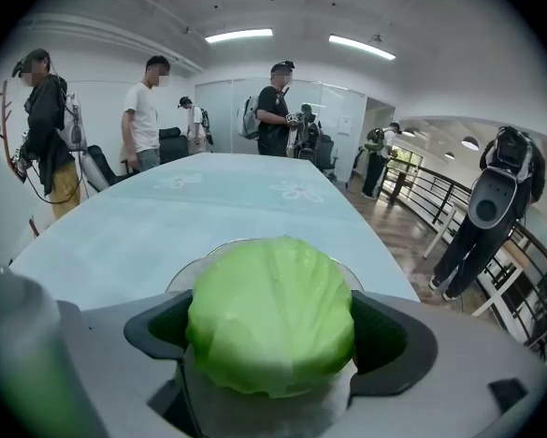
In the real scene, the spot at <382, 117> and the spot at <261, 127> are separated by 393.3 centimetres, point to point.
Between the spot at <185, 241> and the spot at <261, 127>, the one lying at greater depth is the spot at <261, 127>.
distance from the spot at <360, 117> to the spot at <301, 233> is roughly 393.0 centimetres
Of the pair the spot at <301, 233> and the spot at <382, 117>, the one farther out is the spot at <382, 117>.
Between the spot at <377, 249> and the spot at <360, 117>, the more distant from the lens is the spot at <360, 117>.
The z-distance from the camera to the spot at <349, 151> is 300.3 centimetres.
